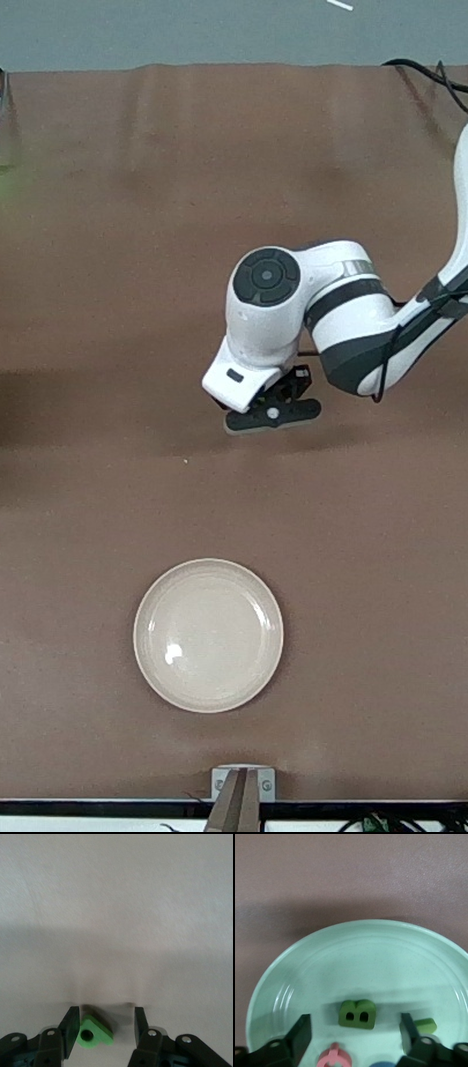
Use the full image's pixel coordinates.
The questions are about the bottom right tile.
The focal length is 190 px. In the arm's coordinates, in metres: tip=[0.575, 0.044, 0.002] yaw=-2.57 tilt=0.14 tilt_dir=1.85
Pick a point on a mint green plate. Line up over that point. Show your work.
Mint green plate: pixel (372, 959)
Going straight down, the gripper lands at: (355, 1019)
Gap right in the picture ≈ 0.015 m
Gap up in the picture ≈ 0.055 m
Picture right, in the arm's axes = (cos(yaw), sin(yaw)) = (cos(-2.57), sin(-2.57)) = (-0.841, -0.541)
Picture up, in the arm's axes = (-sin(yaw), cos(yaw)) = (0.541, -0.841)
Move = gap right × picture right + gap up × picture up = 0.015 × (-0.841, -0.541) + 0.055 × (0.541, -0.841) = (0.017, -0.054) m
New position = tip + move = (0.575, 0.044) + (0.017, -0.054) = (0.592, -0.010) m
Length of the move = √(0.017² + (-0.054)²) = 0.057 m
Already lined up (within 0.02 m)? 0.057 ≥ 0.02, so no
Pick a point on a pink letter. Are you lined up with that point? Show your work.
Pink letter: pixel (335, 1057)
Going straight down, the gripper lands at: (355, 1019)
Gap right in the picture ≈ -0.019 m
Gap up in the picture ≈ -0.037 m
Picture right, in the arm's axes = (cos(yaw), sin(yaw)) = (cos(-2.57), sin(-2.57)) = (-0.841, -0.541)
Picture up, in the arm's axes = (-sin(yaw), cos(yaw)) = (0.541, -0.841)
Move = gap right × picture right + gap up × picture up = -0.019 × (-0.841, -0.541) + (-0.037) × (0.541, -0.841) = (-0.004, 0.041) m
New position = tip + move = (0.575, 0.044) + (-0.004, 0.041) = (0.571, 0.085) m
Length of the move = √((-0.004)² + 0.041²) = 0.041 m
Lined up (within 0.02 m)? 0.041 ≥ 0.02, so no
